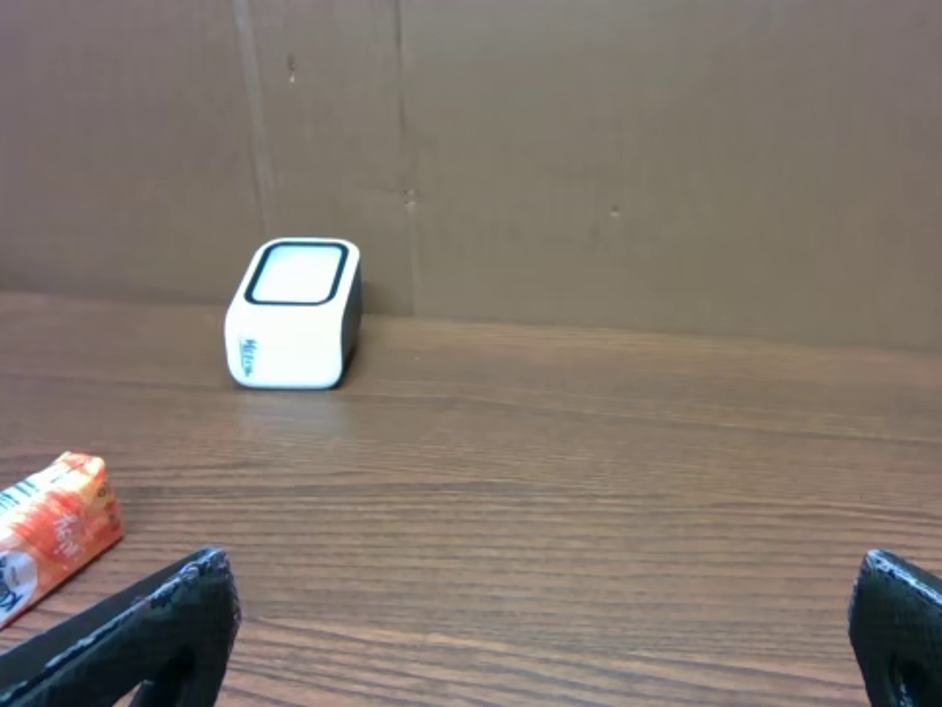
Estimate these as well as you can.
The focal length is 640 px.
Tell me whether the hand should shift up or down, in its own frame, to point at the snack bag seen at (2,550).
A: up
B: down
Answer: B
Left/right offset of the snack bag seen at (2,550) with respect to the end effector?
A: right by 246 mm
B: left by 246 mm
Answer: B
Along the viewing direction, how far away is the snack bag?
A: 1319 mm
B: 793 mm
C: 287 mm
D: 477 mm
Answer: C
